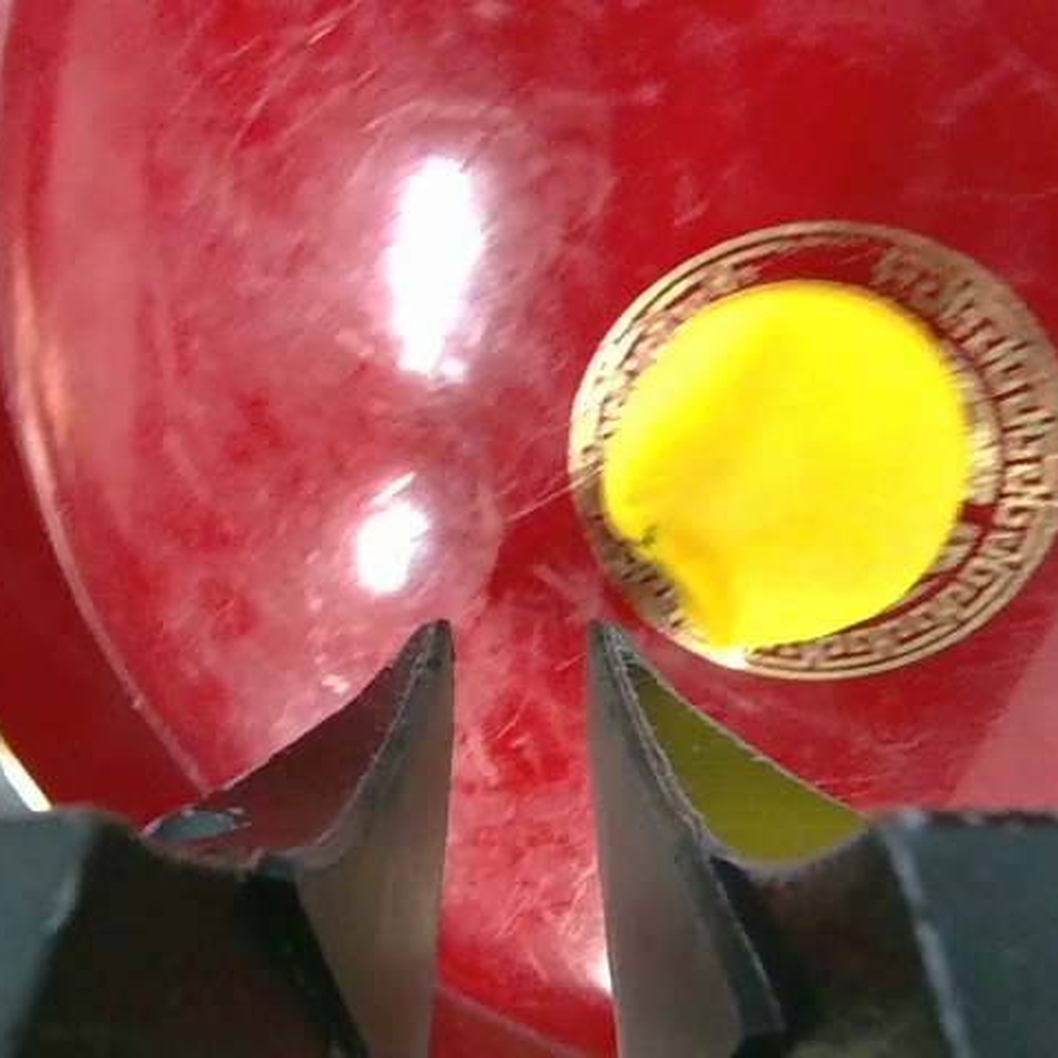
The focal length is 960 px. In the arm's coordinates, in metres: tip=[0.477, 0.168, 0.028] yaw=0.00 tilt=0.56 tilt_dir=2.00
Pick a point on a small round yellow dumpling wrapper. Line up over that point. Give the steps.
Small round yellow dumpling wrapper: pixel (790, 441)
Spot straight below the gripper: (543, 603)
Error right in the picture ≈ 0.038 m
Error up in the picture ≈ 0.034 m
Picture right, in the arm's axes = (cos(yaw), sin(yaw)) = (cos(0.00), sin(0.00)) = (1.000, 0.000)
Picture up, in the arm's axes = (-sin(yaw), cos(yaw)) = (0.000, 1.000)
Move = error right * picture right + error up * picture up = 0.038 * (1.000, 0.000) + 0.034 * (0.000, 1.000) = (0.038, 0.034) m
New position = tip + move = (0.477, 0.168) + (0.038, 0.034) = (0.515, 0.202) m
Length of the move = sqrt(0.038^2 + 0.034^2) = 0.051 m
Lined up already (within 0.02 m)? 0.051 >= 0.02, so no
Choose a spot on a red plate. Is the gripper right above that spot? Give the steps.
Red plate: pixel (349, 203)
Spot straight below the gripper: (543, 603)
Error right in the picture ≈ -0.029 m
Error up in the picture ≈ 0.064 m
Picture right, in the arm's axes = (cos(yaw), sin(yaw)) = (cos(0.00), sin(0.00)) = (1.000, 0.000)
Picture up, in the arm's axes = (-sin(yaw), cos(yaw)) = (0.000, 1.000)
Move = error right * picture right + error up * picture up = -0.029 * (1.000, 0.000) + 0.064 * (0.000, 1.000) = (-0.029, 0.064) m
New position = tip + move = (0.477, 0.168) + (-0.029, 0.064) = (0.448, 0.232) m
Length of the move = sqrt((-0.029)^2 + 0.064^2) = 0.070 m
Lined up (within 0.02 m)? 0.070 >= 0.02, so no
